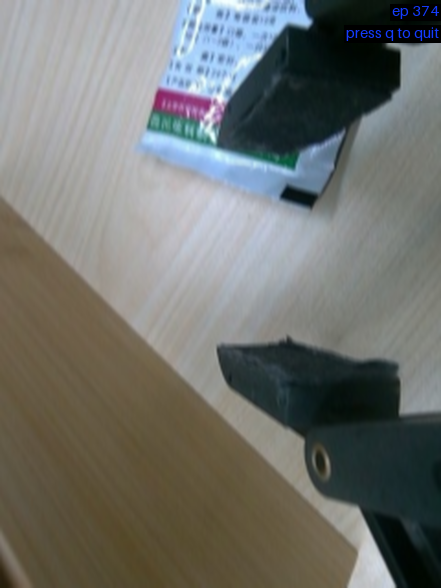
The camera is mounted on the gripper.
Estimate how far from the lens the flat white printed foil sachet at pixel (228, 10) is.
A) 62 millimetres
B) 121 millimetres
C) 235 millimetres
B) 121 millimetres
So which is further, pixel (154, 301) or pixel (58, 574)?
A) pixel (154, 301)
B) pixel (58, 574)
A) pixel (154, 301)
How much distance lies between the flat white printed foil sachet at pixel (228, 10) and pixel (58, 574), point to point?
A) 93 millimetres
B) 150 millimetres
B) 150 millimetres
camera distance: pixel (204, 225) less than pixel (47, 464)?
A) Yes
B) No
B) No
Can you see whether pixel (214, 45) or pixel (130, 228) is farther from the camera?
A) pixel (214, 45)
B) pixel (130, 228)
B) pixel (130, 228)
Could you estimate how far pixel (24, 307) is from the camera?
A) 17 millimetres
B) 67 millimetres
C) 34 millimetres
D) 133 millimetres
D) 133 millimetres
